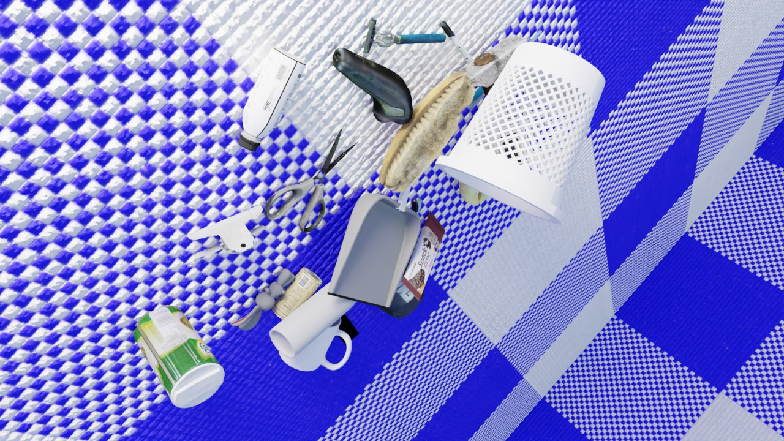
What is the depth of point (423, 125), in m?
0.766
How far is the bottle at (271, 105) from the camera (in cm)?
62.9
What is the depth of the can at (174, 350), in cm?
70.0
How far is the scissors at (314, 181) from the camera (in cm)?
77.3
